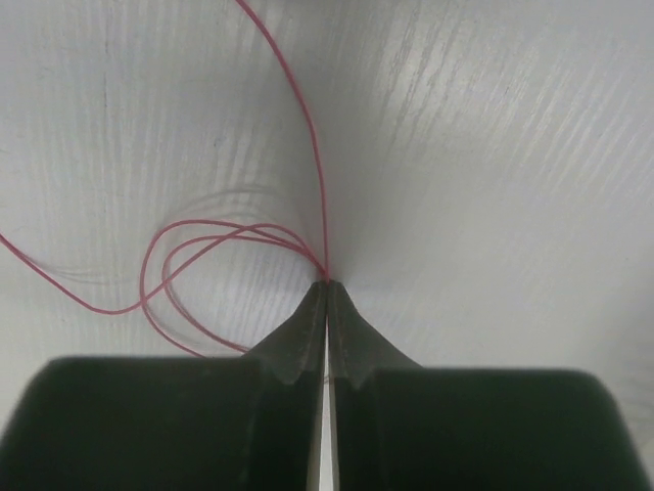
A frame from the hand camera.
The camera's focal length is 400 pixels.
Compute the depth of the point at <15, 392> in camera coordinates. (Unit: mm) 185
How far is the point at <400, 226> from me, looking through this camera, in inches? 5.7
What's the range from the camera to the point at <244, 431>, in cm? 3.0
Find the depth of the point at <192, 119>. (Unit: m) 0.125
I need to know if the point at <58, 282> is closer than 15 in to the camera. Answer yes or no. yes
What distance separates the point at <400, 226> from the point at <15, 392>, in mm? 192
